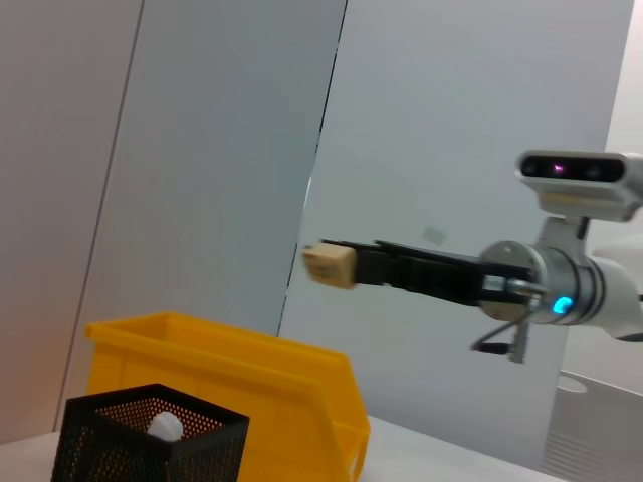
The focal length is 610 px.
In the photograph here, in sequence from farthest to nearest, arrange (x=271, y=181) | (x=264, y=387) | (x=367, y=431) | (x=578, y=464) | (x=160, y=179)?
(x=578, y=464), (x=271, y=181), (x=160, y=179), (x=367, y=431), (x=264, y=387)

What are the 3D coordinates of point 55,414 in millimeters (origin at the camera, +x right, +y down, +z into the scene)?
(-236, 156, 563)

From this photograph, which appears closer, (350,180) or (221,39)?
(221,39)

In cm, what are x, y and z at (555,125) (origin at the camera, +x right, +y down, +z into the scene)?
(33.7, -16.6, 86.6)

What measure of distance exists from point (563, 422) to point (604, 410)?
0.113 meters

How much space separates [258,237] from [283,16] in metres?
0.292

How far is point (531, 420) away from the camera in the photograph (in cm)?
85.7

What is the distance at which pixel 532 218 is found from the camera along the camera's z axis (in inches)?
34.17

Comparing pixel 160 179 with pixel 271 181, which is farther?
pixel 271 181

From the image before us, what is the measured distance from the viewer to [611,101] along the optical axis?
853 mm

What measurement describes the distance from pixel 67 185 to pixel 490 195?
23.01 inches

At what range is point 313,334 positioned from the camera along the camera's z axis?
3.075 ft

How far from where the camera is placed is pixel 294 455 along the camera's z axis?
17.27 inches

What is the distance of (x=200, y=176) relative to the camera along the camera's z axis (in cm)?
69.6

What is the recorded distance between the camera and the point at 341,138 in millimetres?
943

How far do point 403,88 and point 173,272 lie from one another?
0.460 meters

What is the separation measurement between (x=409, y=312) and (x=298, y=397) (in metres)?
0.493

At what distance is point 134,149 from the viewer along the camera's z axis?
1.940 ft

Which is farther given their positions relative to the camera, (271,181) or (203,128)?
(271,181)

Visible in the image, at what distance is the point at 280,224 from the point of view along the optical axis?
89.1cm

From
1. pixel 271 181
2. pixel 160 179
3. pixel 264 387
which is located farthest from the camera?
pixel 271 181

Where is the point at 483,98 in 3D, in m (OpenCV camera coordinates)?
(0.244, -0.210, 0.892)

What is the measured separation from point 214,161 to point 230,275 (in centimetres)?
15.9
